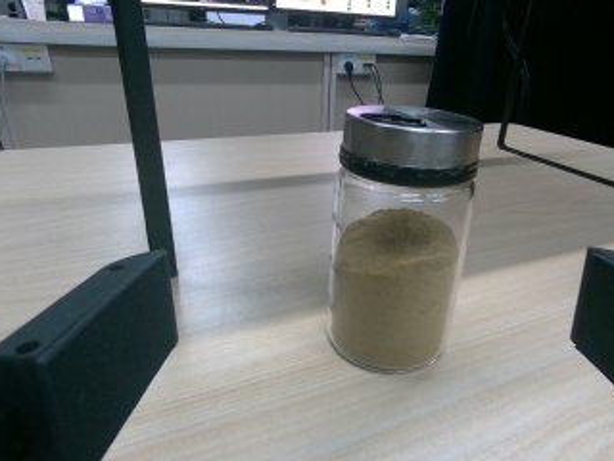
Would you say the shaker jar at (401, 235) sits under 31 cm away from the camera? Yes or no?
Yes
